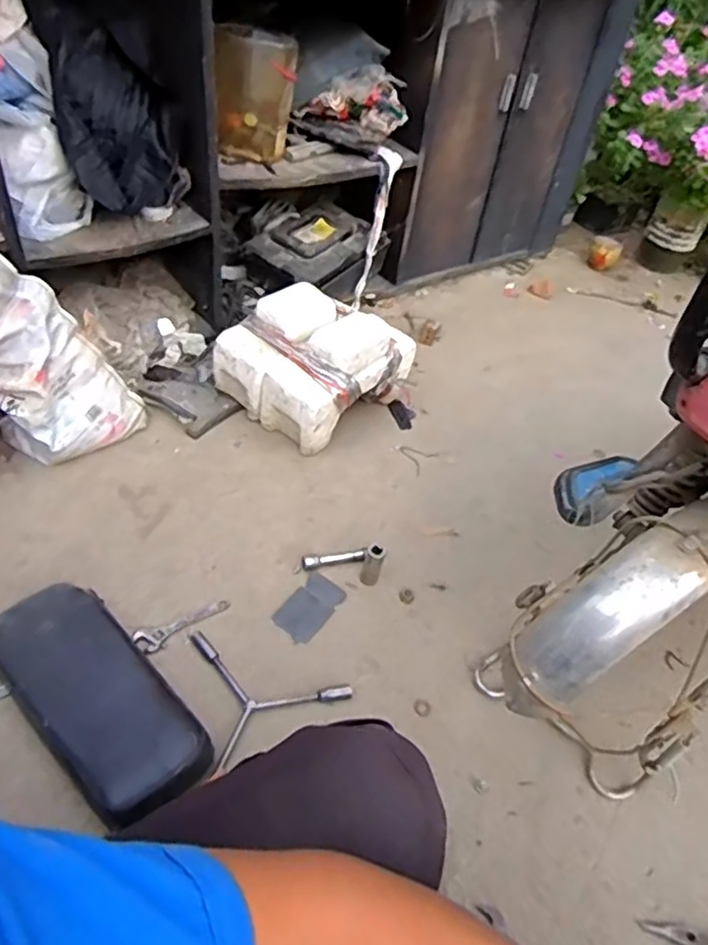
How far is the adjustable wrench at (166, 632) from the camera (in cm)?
92.0
